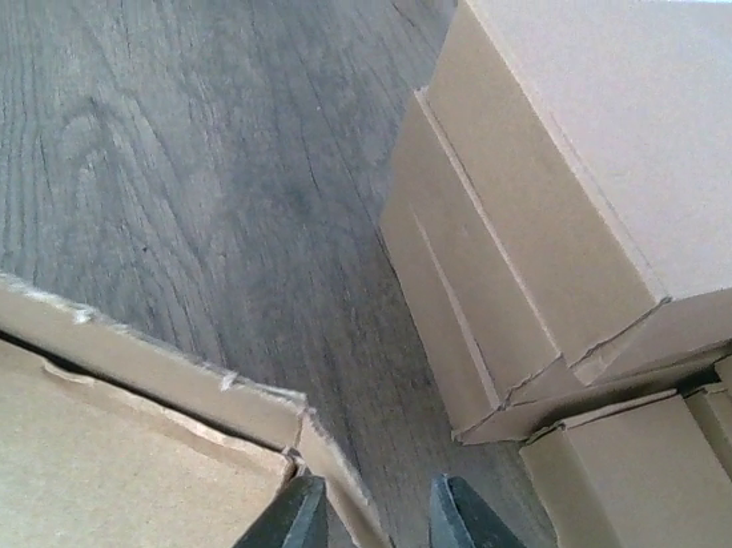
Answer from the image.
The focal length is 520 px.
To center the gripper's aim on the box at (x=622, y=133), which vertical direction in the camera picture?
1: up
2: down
1: up
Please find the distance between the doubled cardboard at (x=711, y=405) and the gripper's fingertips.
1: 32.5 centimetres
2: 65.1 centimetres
1: 32.5 centimetres
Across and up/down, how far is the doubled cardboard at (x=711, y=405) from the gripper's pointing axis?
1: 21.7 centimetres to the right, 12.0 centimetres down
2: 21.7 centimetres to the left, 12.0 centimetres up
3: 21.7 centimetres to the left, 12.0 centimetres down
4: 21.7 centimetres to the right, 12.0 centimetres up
1: 21.7 centimetres to the right, 12.0 centimetres down
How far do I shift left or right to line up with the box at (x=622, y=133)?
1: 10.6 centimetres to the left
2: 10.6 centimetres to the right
2: 10.6 centimetres to the right
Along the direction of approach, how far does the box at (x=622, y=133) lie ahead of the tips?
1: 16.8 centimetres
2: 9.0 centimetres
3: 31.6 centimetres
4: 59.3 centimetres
1: 16.8 centimetres
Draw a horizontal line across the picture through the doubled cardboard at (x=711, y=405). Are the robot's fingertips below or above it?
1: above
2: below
2: below
